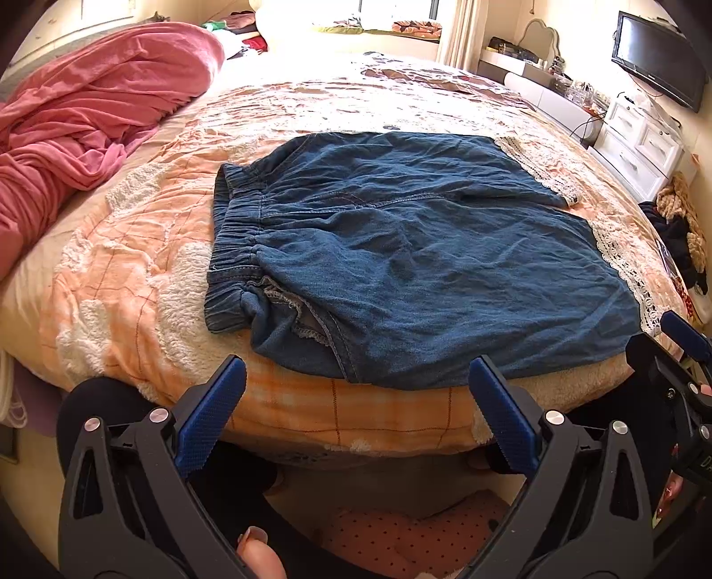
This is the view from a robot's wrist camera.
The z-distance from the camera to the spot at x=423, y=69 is 93.7 centimetres.
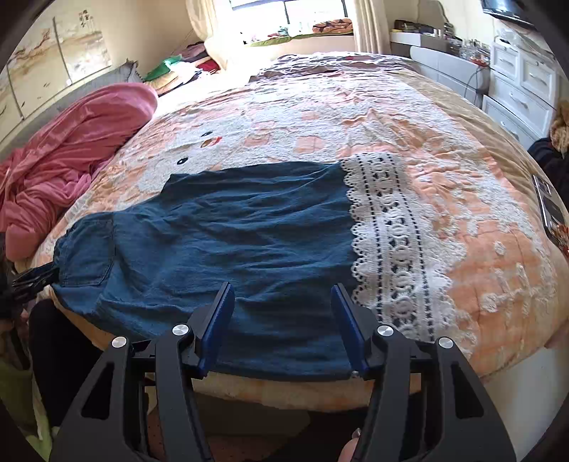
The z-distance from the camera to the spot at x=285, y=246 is 17.9 centimetres.
